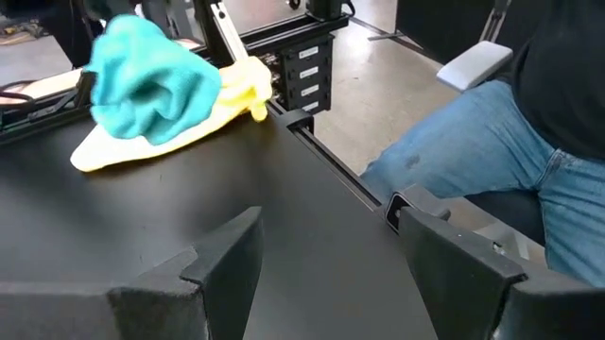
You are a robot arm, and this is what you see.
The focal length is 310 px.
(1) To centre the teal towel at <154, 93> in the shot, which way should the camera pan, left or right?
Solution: left
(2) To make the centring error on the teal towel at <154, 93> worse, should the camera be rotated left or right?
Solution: right
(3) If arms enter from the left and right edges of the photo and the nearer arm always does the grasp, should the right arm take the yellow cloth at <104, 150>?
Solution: no
